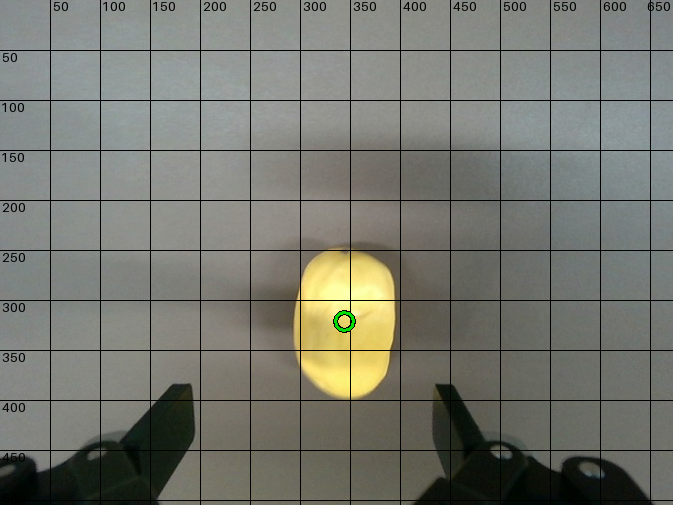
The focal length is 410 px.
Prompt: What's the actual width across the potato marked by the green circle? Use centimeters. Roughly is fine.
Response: Around 5 cm

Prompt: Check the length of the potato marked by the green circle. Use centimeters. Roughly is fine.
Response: Around 8 cm

